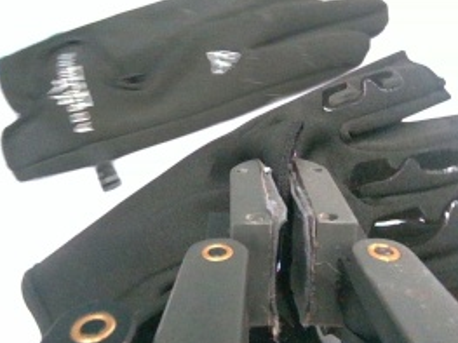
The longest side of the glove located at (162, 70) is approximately 20.8 centimetres.
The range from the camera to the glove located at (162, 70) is 19.8 centimetres.
